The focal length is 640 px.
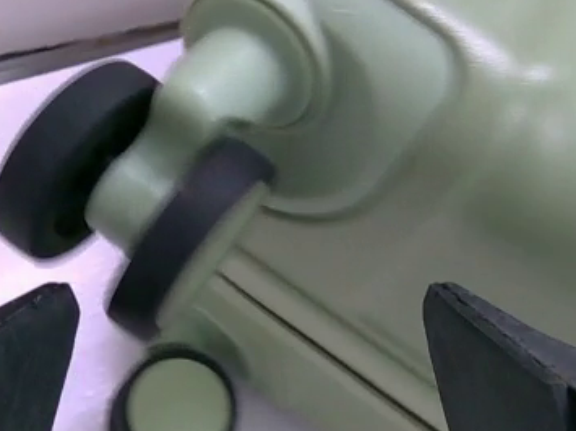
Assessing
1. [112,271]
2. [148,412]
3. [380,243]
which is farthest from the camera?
[112,271]

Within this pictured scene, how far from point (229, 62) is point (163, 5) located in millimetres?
331

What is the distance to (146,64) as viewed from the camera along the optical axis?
0.444m

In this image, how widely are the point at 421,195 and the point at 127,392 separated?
0.602 ft

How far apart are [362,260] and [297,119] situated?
5.1 cm

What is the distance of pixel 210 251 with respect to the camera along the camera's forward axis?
5.87 inches

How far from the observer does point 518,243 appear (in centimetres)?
16.1

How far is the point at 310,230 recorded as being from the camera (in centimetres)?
19.9

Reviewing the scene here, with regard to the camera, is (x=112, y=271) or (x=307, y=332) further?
(x=112, y=271)

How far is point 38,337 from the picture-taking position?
12.6cm

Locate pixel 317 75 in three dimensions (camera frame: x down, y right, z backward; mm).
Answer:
(-35, 7, -160)

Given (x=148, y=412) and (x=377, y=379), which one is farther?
(x=148, y=412)

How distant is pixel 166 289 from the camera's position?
14.2cm

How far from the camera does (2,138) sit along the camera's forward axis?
37.9cm

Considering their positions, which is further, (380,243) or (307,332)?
(307,332)

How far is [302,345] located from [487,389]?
0.140 m

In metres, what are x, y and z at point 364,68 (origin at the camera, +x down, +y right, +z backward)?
(-0.036, 0.019, -0.156)

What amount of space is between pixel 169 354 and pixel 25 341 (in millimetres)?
184

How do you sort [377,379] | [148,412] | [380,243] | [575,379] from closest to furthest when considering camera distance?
[575,379] < [380,243] < [377,379] < [148,412]

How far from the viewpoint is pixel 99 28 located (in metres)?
0.441

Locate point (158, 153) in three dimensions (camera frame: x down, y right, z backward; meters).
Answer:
(-0.015, -0.032, -0.157)

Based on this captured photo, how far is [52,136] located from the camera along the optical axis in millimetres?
149

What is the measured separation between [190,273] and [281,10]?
0.067 metres
